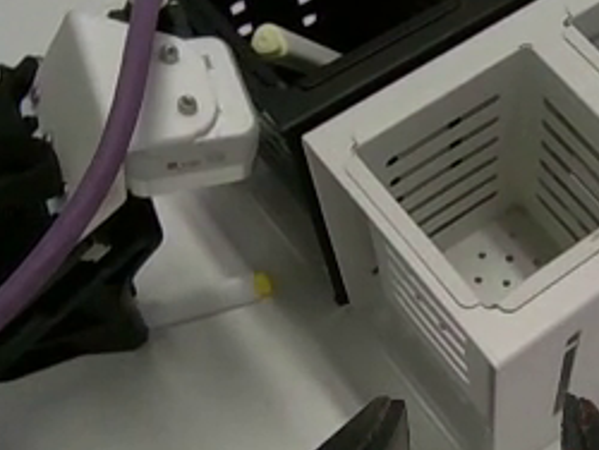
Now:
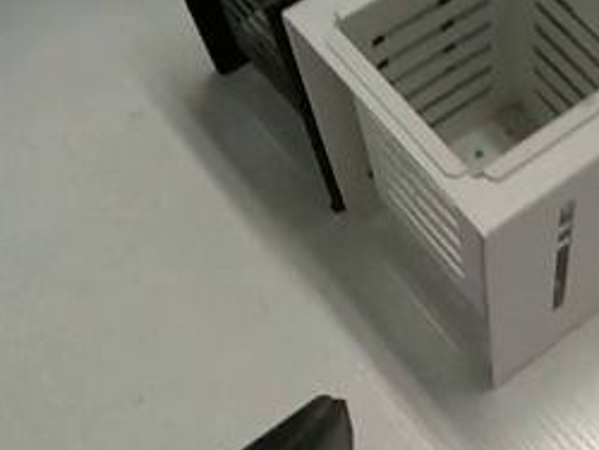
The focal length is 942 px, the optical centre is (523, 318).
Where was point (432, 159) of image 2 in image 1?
[445, 286]
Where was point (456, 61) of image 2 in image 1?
[463, 173]
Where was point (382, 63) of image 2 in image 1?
[394, 181]
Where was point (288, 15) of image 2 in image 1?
[307, 139]
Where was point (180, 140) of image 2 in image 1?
[187, 228]
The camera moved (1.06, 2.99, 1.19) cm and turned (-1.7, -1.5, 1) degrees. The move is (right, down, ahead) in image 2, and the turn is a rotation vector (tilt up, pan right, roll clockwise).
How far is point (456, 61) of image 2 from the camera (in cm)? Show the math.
Match in image 1: (463, 173)
Lens distortion: small
Corrected for the turn = (463, 173) rotated by (1.7, 1.5, -1) degrees = (485, 145)
Disparity in y = 145 - 61 = 84 px
Pixels from centre = 145 - 318 = -173 px
Depth = (focal length * move down - pixels from centre * move ahead) / disparity = (942 * 2.99 - (-173) * 1.19) / 84 = (2816.58 - (-205.87)) / 84 = 3022.45 / 84 = 36.0 cm
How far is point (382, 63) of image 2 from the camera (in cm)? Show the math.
Match in image 1: (394, 181)
Lens distortion: small
Corrected for the turn = (394, 181) rotated by (1.7, 1.5, -1) degrees = (416, 155)
Disparity in y = 155 - 63 = 92 px
Pixels from centre = 155 - 318 = -163 px
Depth = (focal length * move down - pixels from centre * move ahead) / disparity = (942 * 2.99 - (-163) * 1.19) / 92 = (2816.58 - (-193.97)) / 92 = 3010.55 / 92 = 32.7 cm
